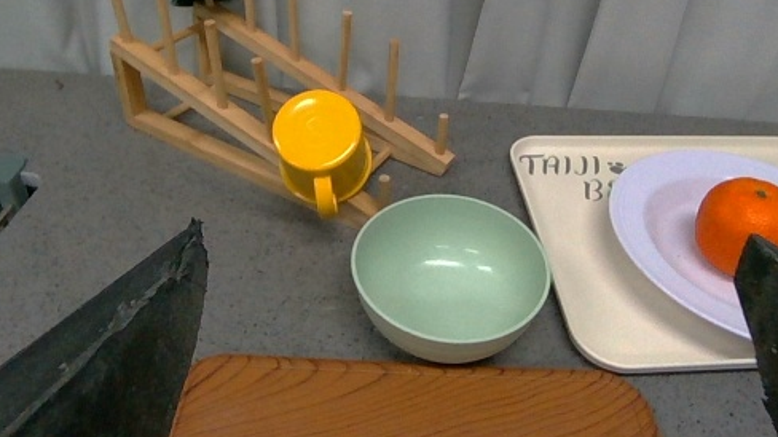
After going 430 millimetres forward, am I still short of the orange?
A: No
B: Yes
A
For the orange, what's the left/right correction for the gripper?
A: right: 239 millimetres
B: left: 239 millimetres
A
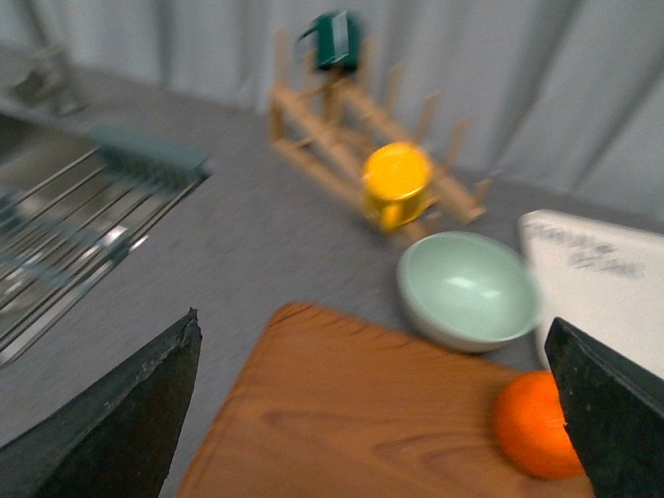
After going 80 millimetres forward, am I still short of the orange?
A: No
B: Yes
B
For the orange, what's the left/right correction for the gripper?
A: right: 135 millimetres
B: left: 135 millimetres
A
